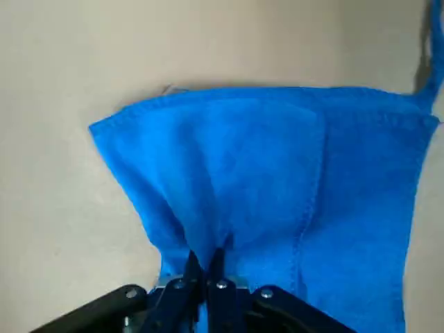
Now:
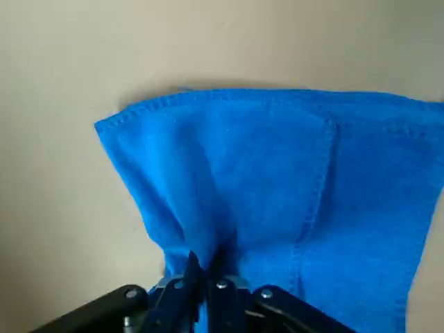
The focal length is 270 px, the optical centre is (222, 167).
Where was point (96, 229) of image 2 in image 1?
[19, 254]
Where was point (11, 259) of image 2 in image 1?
out of view
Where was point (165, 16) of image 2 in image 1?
[119, 74]
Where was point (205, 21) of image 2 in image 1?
[155, 85]
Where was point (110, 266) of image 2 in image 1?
[27, 291]
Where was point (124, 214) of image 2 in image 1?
[52, 241]
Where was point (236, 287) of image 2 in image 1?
on the gripper
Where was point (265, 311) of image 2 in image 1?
on the gripper
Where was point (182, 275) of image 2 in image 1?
on the gripper
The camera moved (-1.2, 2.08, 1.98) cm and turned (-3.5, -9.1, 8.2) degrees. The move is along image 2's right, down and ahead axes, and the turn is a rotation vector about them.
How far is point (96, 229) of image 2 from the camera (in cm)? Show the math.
Same point in image 1: (19, 254)
Lens distortion: small
With the camera's turn undone = (19, 254) rotated by (3.5, 9.1, -8.2) degrees = (94, 251)
Parallax in y = 251 - 229 = 22 px
Pixels from centre = 251 - 167 = 84 px
Depth = (focal length * move down - pixels from centre * move ahead) / parallax = (270 * 2.08 - 84 * 1.98) / 22 = (561.6 - 166.32) / 22 = 395.28 / 22 = 18.0 cm
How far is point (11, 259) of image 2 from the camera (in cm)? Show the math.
Same point in image 1: out of view, so can't triangulate
Depth by eye ~ 20.4 cm
